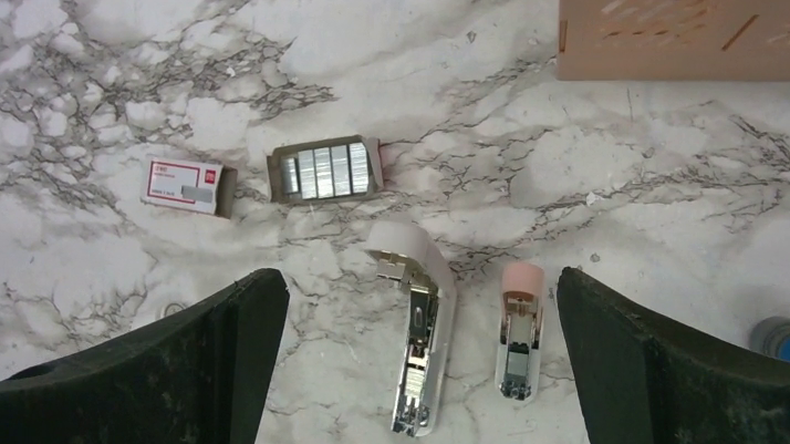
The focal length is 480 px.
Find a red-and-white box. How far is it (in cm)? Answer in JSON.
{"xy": [190, 186], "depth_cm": 35.0}
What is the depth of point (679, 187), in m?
0.290
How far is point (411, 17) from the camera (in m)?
0.332
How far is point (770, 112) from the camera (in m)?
0.279
